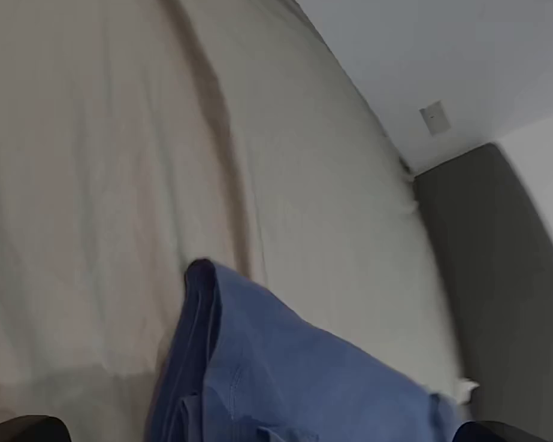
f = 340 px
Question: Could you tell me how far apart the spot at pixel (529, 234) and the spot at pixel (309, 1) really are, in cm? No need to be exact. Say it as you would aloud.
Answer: one hundred twenty-six centimetres

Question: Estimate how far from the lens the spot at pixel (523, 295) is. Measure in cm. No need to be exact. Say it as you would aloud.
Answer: one hundred five centimetres

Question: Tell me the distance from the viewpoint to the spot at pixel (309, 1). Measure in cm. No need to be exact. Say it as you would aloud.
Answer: one hundred thirteen centimetres

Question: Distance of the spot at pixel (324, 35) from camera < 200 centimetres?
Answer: yes

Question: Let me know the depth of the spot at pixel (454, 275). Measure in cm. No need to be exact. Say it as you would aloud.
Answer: one hundred twenty-eight centimetres

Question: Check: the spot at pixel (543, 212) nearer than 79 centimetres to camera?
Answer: no

